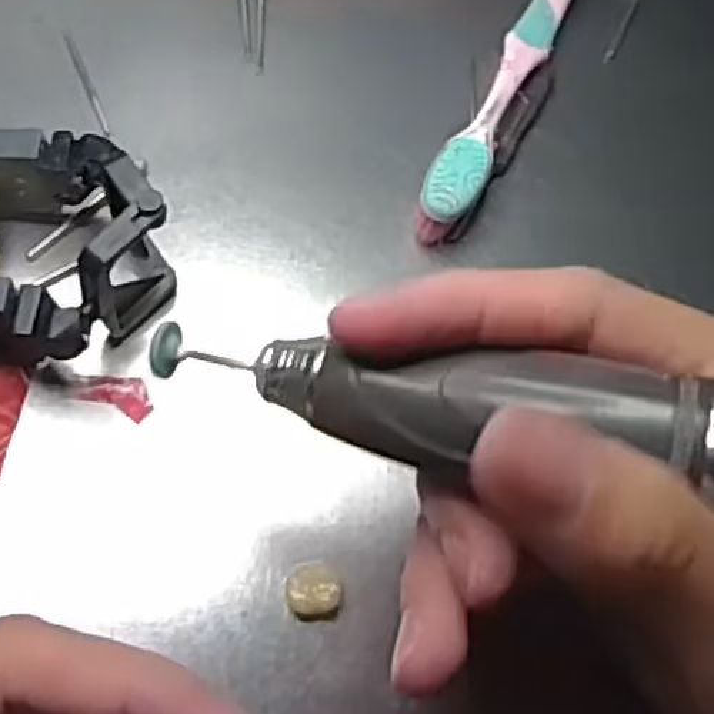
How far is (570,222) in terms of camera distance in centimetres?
28.0

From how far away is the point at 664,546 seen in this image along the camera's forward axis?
139mm

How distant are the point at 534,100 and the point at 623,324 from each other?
0.144 meters

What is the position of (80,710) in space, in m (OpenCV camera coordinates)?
(-0.043, 0.054, 0.149)

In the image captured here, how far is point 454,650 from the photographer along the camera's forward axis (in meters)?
0.169

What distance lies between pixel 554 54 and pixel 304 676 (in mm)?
200

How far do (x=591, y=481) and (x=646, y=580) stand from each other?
0.62 inches

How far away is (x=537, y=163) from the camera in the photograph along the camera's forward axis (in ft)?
0.947

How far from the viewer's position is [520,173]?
28.4 cm

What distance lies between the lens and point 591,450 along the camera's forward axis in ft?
0.456

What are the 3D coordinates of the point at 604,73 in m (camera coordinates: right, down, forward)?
(0.078, -0.091, 0.312)

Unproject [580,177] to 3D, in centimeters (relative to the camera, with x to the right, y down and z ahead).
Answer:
(6.5, -5.4, 29.1)

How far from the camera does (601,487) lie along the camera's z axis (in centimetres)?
13.7

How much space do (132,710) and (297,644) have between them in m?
0.072

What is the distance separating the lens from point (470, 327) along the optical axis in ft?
0.528

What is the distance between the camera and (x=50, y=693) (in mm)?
148
